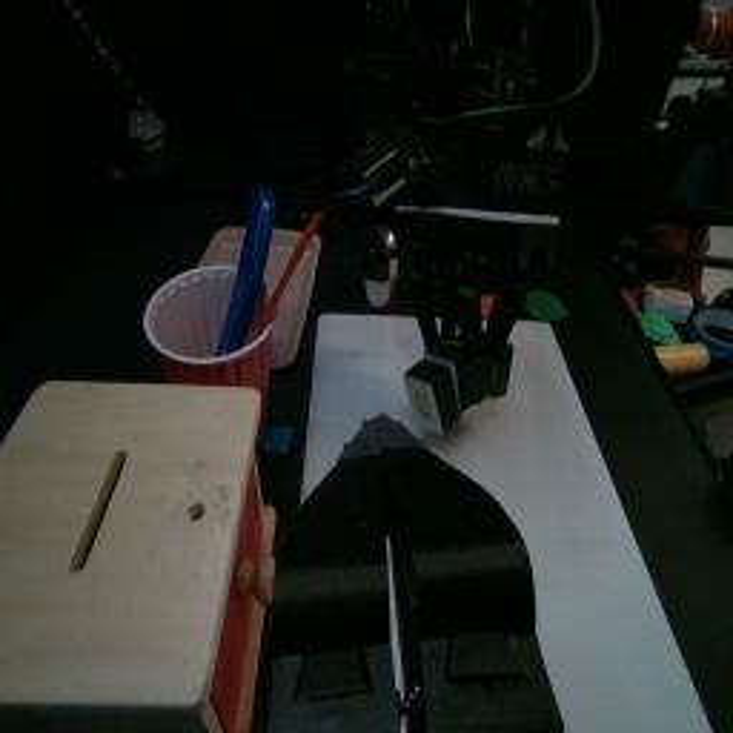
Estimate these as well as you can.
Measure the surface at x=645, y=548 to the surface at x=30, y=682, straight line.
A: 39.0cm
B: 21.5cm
A: 39.0cm
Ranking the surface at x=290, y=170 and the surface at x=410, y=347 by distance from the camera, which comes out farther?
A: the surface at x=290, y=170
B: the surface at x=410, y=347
A: the surface at x=290, y=170
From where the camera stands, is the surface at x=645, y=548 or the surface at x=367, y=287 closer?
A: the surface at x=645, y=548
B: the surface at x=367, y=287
A: the surface at x=645, y=548
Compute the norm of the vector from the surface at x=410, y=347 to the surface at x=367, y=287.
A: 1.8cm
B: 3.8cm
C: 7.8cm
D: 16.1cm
C: 7.8cm
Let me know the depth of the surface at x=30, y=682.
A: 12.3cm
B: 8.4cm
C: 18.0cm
C: 18.0cm
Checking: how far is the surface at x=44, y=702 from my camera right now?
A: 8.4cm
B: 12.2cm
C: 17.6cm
C: 17.6cm
